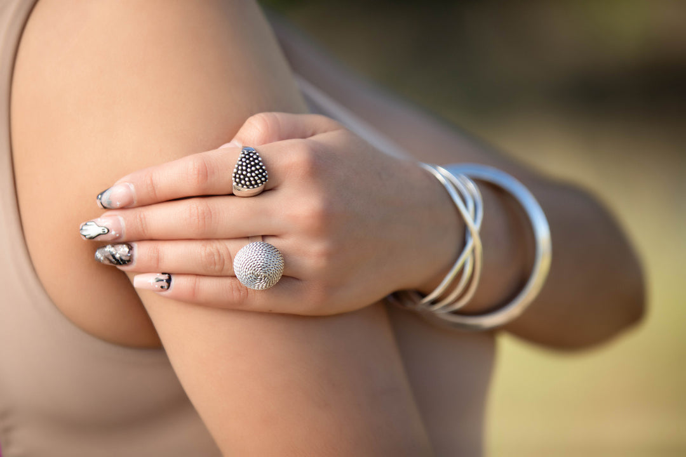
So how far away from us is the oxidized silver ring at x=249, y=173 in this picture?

257 millimeters

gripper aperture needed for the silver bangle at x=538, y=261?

82 millimeters

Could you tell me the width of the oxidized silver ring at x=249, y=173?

19 millimeters

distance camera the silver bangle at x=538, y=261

375 millimeters

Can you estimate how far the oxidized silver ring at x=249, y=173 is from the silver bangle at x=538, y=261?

190 millimeters

